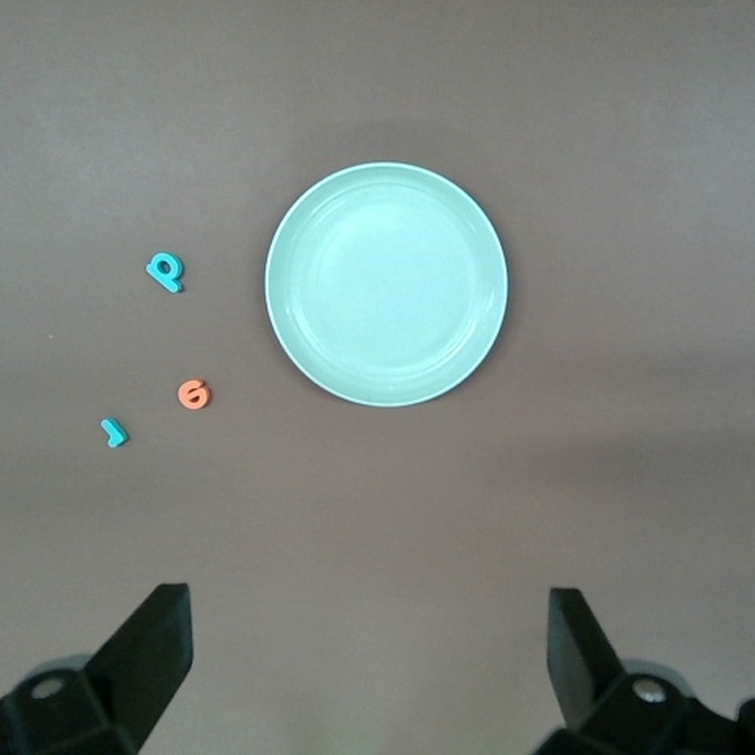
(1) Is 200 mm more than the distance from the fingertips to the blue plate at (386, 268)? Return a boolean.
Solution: false
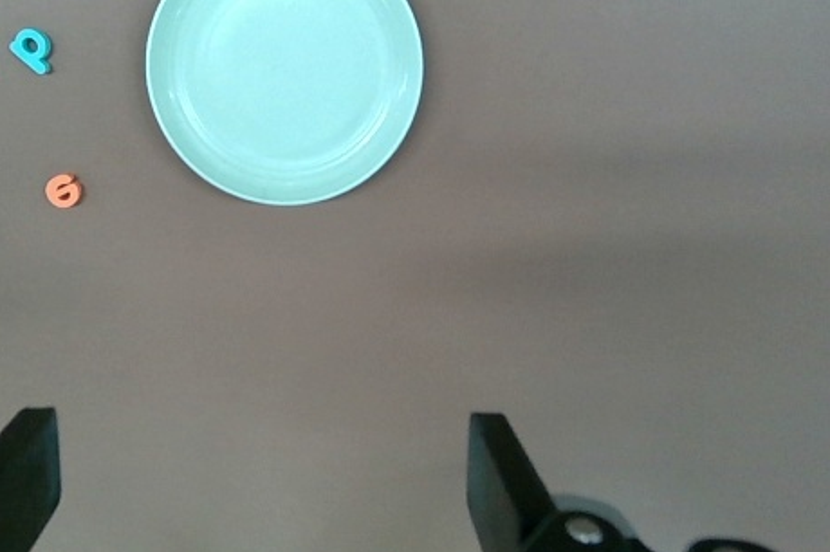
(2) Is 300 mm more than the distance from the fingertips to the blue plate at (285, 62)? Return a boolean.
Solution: false
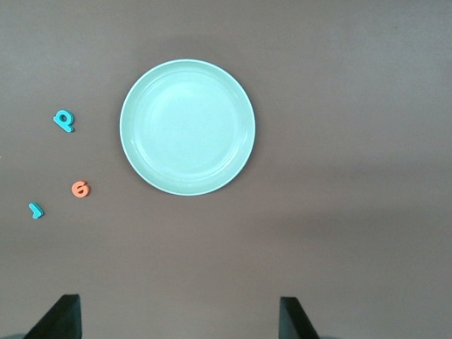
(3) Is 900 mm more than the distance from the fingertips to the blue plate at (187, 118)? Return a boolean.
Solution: true
